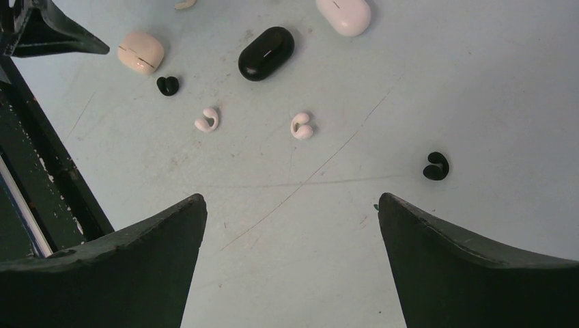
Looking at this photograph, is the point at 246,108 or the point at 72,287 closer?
the point at 72,287

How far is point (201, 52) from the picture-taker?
34.5 cm

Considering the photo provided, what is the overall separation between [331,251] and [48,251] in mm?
339

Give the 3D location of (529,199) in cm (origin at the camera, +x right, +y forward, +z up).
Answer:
(21.6, 26.4, -3.2)

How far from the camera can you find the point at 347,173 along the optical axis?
298mm

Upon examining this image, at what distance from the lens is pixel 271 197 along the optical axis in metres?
0.31

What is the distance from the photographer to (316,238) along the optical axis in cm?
29.6

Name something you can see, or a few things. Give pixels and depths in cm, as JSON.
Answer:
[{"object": "black earbud", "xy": [435, 166], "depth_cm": 27.5}]

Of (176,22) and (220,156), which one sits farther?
(176,22)

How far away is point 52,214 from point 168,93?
0.688 ft

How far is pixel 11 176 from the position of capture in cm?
37.7

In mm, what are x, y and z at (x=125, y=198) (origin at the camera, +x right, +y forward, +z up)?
(-196, 344, -40)

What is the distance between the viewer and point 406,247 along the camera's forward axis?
0.11 m

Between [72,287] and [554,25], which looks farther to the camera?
[554,25]

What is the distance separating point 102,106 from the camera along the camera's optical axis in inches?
14.33

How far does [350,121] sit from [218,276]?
0.21m

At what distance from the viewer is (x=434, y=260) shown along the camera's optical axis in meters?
0.09

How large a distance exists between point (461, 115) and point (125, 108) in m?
0.38
